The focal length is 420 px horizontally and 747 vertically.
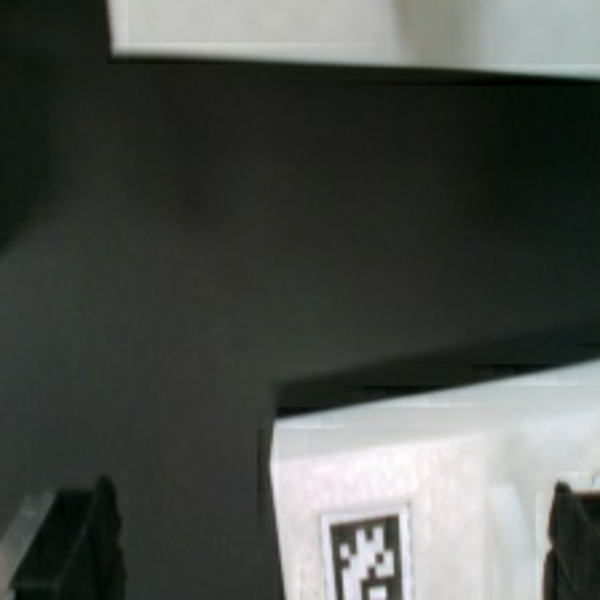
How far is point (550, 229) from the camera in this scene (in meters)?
0.114

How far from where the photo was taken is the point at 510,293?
0.388 feet

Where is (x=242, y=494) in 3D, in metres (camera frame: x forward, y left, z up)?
(0.137, 0.020, -0.036)

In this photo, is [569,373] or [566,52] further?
[569,373]

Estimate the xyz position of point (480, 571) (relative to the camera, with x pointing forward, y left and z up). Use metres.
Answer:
(0.123, -0.051, -0.045)

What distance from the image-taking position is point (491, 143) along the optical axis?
0.109 metres

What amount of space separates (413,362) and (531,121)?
4.7 cm

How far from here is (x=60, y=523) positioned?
0.071 metres

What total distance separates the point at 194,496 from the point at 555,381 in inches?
4.31

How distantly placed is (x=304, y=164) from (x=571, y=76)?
2.65 inches

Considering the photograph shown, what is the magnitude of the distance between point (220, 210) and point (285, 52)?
0.033 meters

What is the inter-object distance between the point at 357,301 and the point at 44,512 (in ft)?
0.260

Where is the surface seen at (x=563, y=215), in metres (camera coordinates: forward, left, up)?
(0.113, -0.069, 0.012)

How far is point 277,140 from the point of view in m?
0.111

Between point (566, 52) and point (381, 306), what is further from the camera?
point (381, 306)

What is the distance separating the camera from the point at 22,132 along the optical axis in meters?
0.113

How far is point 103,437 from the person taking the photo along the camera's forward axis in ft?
0.440

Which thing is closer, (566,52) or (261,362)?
(566,52)

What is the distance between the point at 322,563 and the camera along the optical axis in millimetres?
124

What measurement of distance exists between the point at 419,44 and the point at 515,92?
3.1 cm

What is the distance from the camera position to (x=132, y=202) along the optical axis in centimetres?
11.6
